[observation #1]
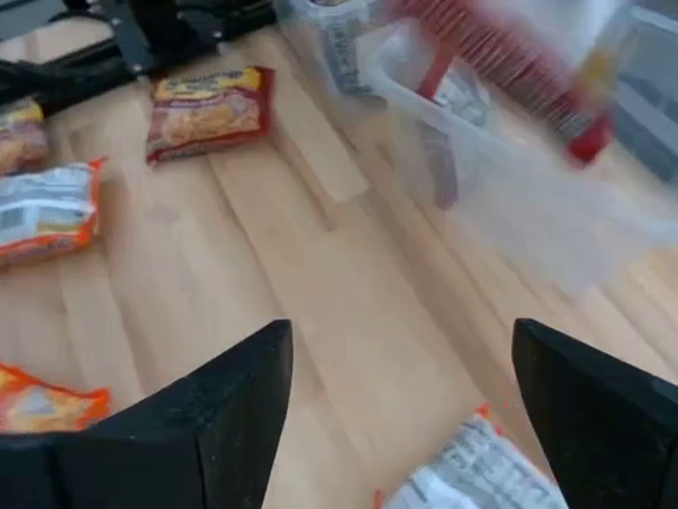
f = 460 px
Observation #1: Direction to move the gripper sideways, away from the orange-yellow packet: right.
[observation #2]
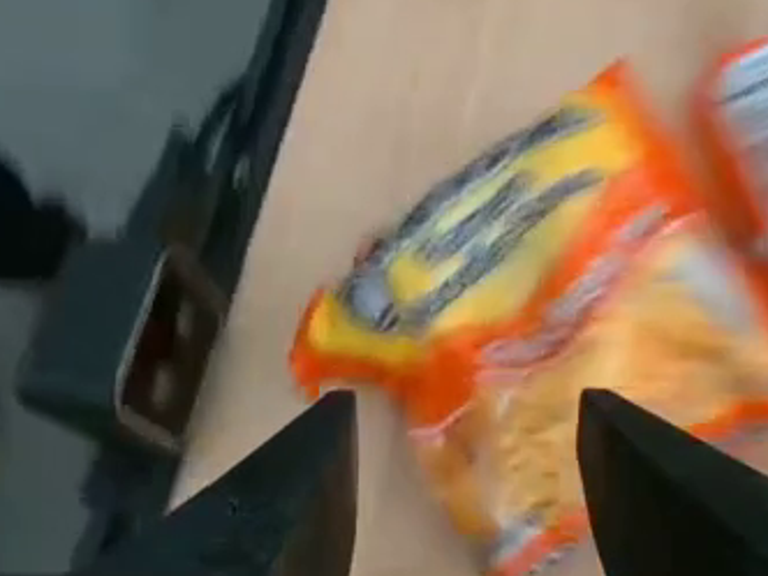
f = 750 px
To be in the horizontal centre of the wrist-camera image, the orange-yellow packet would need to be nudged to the left.
